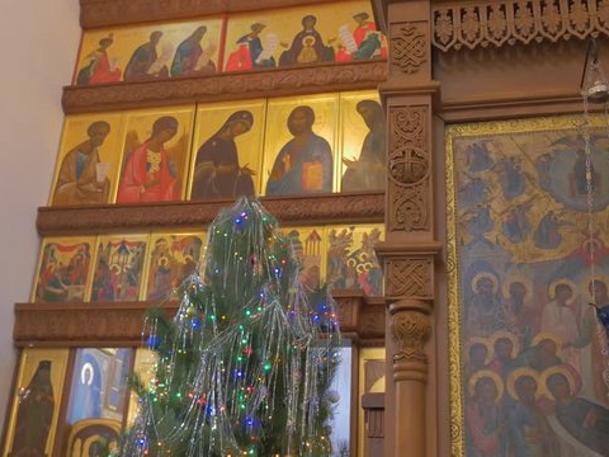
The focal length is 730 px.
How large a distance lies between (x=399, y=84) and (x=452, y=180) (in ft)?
1.84

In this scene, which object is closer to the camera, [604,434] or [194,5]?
[604,434]

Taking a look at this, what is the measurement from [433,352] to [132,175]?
312 inches

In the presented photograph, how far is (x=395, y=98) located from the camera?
3718mm

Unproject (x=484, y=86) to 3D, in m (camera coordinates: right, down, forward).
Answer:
(0.94, -0.74, 3.82)

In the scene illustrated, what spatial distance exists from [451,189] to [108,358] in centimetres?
676

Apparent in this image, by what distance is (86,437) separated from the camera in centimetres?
891

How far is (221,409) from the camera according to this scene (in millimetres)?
5526

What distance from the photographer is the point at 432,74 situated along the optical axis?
12.5 ft

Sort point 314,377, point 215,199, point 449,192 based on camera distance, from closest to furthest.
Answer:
point 449,192 < point 314,377 < point 215,199

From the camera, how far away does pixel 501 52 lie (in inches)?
151

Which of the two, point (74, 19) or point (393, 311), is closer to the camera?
point (393, 311)

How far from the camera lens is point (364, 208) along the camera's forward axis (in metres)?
9.20

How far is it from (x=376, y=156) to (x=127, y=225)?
11.4ft

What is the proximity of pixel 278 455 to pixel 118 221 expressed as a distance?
5.23 metres

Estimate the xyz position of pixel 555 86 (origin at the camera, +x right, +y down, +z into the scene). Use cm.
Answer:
(128, -72, 372)

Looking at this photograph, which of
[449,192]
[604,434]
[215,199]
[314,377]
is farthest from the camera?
[215,199]

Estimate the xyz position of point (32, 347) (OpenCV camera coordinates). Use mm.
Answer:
(-3518, 1534, 9498)

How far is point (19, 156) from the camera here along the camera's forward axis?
10010 mm

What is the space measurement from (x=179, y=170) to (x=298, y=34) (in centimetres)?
271

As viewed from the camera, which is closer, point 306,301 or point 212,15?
point 306,301

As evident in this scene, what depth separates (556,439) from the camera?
10.2 feet

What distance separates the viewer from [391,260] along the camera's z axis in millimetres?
3365
